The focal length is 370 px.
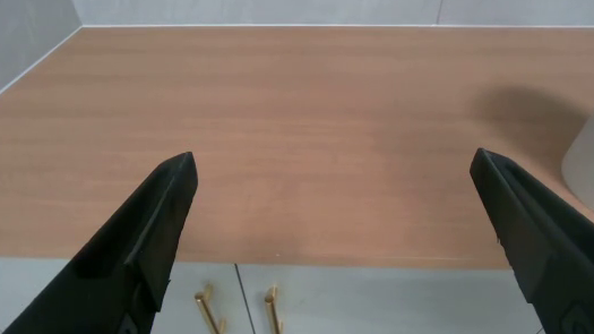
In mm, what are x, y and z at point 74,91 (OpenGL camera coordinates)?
(-374, 127, -631)

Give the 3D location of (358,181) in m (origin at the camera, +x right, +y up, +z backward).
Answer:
(0.076, -0.018, -0.455)

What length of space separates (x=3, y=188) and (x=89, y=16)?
0.51 metres

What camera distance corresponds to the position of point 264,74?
0.66m

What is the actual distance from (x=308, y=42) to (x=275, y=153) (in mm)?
354

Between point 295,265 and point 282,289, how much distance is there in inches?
2.33

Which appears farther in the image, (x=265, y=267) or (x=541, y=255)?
(x=265, y=267)

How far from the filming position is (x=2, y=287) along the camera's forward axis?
0.44 m

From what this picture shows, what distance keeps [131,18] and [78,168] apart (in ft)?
1.56

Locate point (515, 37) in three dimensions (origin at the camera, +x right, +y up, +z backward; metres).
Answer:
(0.462, 0.273, -0.764)

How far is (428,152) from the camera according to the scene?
1.616 feet

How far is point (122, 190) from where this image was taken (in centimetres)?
45.4

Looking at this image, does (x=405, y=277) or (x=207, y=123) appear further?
(x=207, y=123)

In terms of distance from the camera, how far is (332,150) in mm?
500

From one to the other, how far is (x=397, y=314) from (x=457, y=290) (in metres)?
0.09

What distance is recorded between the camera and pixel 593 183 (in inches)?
15.57

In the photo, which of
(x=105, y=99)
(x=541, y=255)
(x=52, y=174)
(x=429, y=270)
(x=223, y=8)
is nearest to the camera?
(x=541, y=255)

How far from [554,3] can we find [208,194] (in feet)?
2.65

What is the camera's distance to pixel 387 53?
0.71 meters

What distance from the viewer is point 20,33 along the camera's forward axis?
679 millimetres

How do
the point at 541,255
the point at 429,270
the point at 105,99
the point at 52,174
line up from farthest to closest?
the point at 105,99 > the point at 52,174 > the point at 429,270 > the point at 541,255

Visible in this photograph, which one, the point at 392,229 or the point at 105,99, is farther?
the point at 105,99

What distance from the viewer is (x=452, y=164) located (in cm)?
47.4
